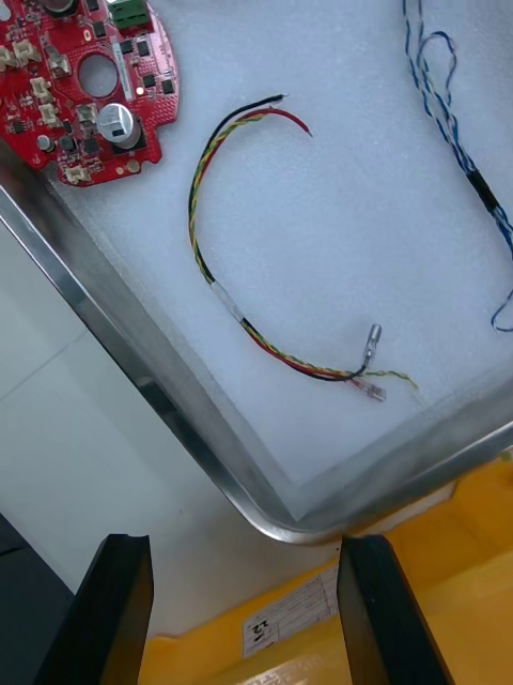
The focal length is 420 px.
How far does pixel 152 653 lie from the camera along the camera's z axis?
0.275m

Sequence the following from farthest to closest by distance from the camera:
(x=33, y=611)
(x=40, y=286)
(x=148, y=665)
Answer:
(x=33, y=611), (x=148, y=665), (x=40, y=286)

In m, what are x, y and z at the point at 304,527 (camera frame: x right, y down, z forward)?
(0.030, 0.097, 0.221)

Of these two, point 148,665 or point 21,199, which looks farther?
point 148,665

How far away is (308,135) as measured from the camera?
0.196 meters

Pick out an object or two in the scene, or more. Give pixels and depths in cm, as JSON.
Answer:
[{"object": "metal tray", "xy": [127, 369], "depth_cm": 20.6}]

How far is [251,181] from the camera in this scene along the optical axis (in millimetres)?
203

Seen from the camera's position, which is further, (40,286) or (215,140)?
(40,286)

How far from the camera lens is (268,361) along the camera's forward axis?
0.737ft

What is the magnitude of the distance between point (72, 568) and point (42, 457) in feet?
0.274

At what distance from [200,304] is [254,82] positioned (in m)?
0.107

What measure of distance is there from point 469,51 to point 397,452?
19.0cm

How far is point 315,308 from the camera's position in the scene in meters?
0.216

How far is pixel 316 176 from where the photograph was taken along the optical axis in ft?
0.657

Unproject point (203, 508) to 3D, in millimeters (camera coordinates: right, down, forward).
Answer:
(-27, 102, 259)

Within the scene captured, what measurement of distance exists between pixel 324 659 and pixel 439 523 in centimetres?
8.9

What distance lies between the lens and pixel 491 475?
22.6cm

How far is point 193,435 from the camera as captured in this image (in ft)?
0.695
